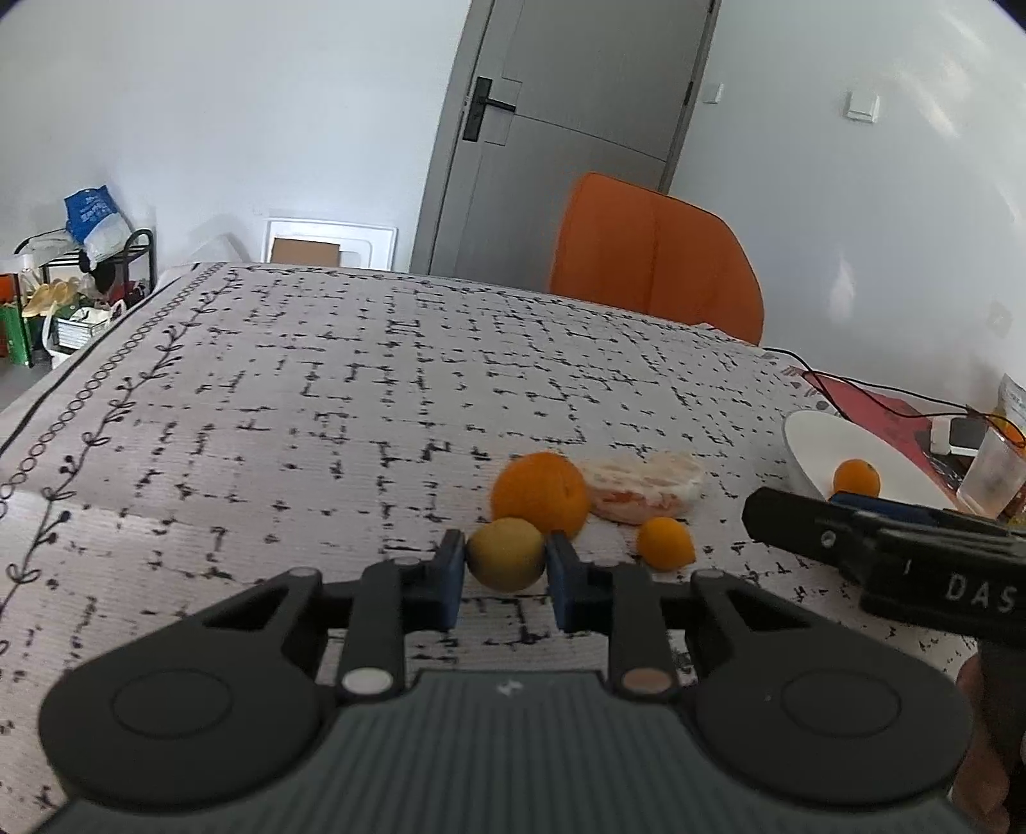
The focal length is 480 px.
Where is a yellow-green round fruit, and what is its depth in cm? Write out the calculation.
Pixel: (507, 548)
Endpoints: (505, 518), (505, 592)
Apparent span = 592 − 518 = 74 px
True span ≈ 2.3 cm
Depth = focal length × true span / apparent span = 480 × 2.3 / 74 = 14.9 cm
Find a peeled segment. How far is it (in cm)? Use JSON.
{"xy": [628, 491], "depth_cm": 21.5}
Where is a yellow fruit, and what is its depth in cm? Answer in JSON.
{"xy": [664, 539], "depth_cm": 19.4}
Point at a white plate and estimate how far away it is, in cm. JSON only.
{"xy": [821, 441], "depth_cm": 30.5}
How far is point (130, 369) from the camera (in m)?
0.22
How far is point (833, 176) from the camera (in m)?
0.86
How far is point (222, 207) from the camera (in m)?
1.30
